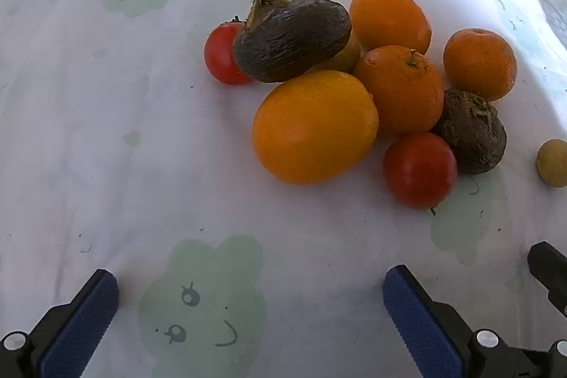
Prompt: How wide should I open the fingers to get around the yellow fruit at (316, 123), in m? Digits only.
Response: 0.042

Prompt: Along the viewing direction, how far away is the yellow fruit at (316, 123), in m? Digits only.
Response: 0.095

